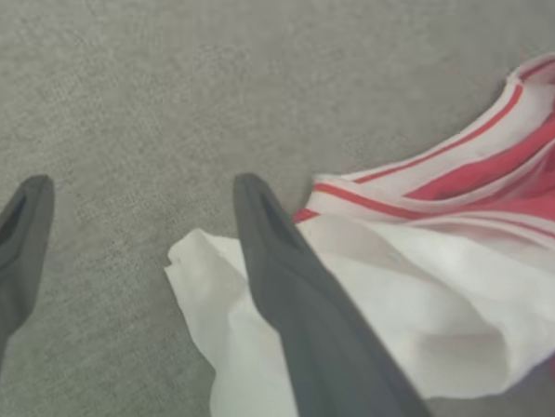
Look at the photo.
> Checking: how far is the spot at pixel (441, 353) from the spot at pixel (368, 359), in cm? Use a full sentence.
The distance of the spot at pixel (441, 353) from the spot at pixel (368, 359) is about 6.7 centimeters.
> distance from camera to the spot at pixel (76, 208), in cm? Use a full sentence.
Relative to the camera, the spot at pixel (76, 208) sits at a depth of 16.6 centimeters.
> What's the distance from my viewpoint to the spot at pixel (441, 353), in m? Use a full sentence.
The depth of the spot at pixel (441, 353) is 0.128 meters.
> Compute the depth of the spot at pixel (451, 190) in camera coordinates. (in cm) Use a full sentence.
Looking through the camera, the spot at pixel (451, 190) is about 21.9 centimeters away.
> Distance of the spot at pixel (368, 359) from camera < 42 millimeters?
no
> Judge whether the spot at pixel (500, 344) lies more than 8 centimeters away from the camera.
yes
